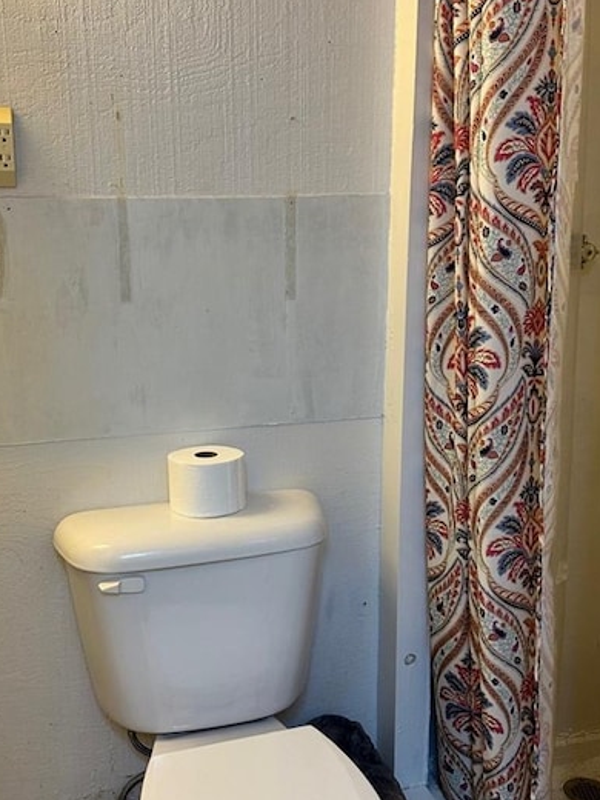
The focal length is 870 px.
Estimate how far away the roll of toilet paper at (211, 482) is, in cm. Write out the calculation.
Opposite edges: (167, 484), (246, 484)
Actual span ~ 13.4 cm
Span in pixels = 246 - 167 = 79 px
Depth = focal length * actual span / span in pixels = 870 * 13.4 / 79 = 147.6 cm
